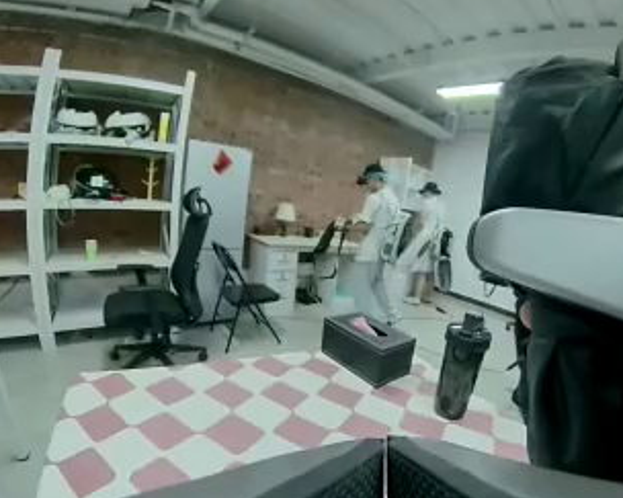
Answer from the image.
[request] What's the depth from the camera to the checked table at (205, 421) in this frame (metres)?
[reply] The checked table at (205, 421) sits about 0.51 m away.
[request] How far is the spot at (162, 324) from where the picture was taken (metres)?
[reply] The spot at (162, 324) sits about 1.77 m away.
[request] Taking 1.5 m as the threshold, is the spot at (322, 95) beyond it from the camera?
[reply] yes
